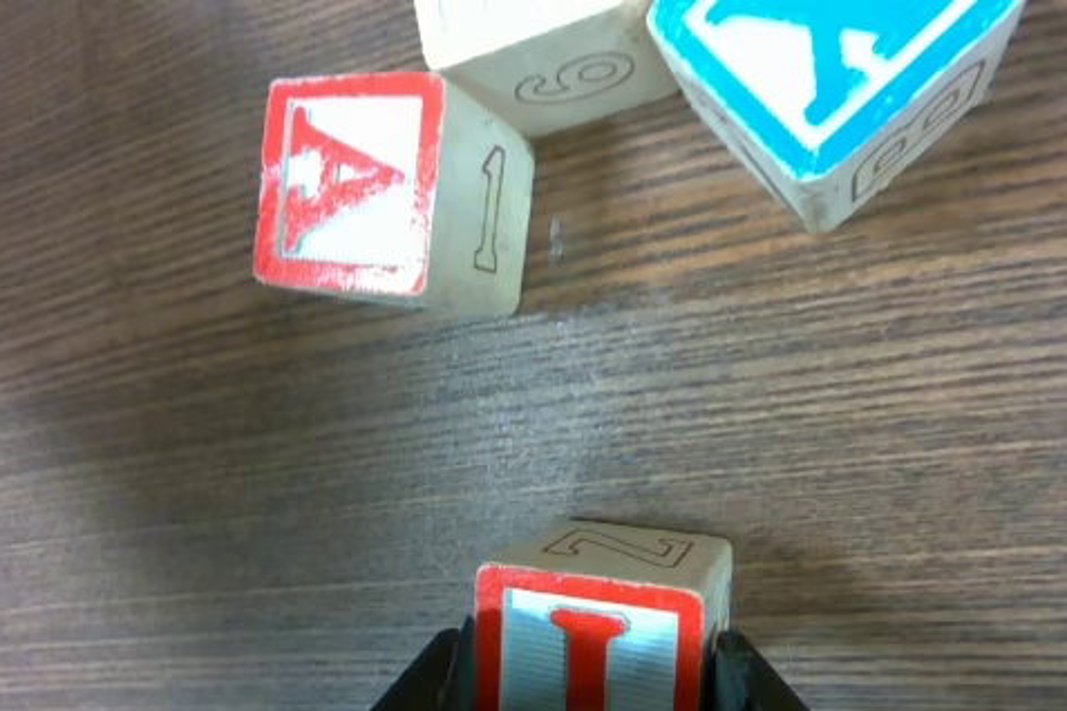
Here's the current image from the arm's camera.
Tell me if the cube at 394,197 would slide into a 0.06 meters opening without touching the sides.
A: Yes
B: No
A: Yes
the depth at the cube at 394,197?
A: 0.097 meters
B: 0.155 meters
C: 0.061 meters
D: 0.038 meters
A: 0.097 meters
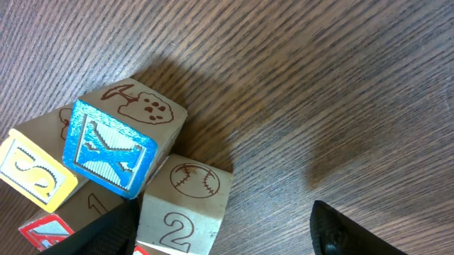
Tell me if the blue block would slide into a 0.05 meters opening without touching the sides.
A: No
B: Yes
B: Yes
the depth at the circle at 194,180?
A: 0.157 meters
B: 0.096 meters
B: 0.096 meters
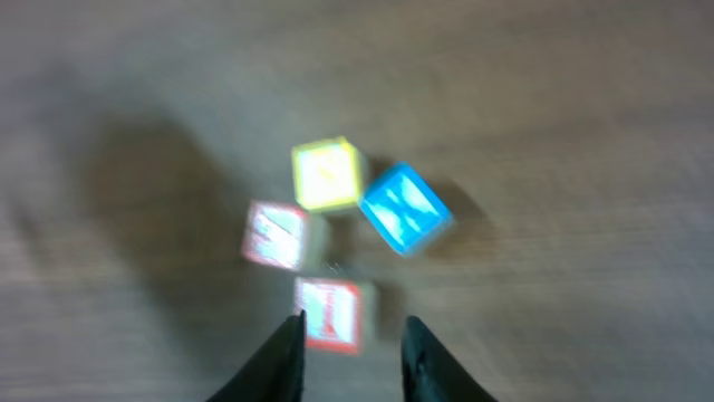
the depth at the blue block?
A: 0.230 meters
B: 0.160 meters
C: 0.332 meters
B: 0.160 meters
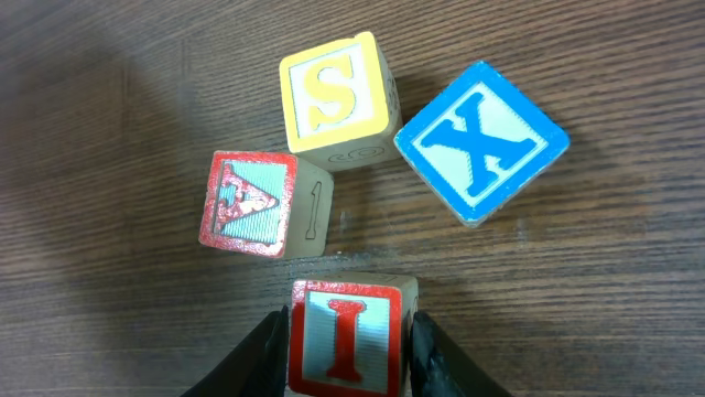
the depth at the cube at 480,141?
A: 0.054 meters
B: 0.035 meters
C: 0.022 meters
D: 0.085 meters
D: 0.085 meters
